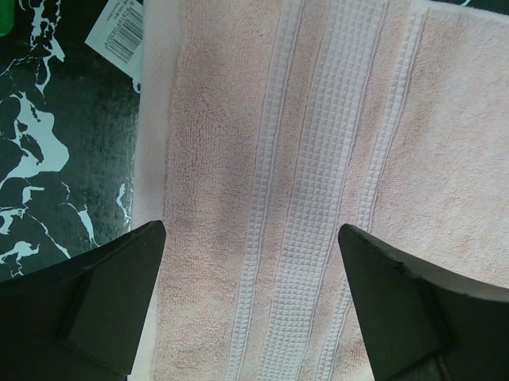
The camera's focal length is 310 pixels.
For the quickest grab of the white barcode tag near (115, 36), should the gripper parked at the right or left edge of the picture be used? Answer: left
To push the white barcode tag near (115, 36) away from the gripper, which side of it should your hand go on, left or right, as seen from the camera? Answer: right
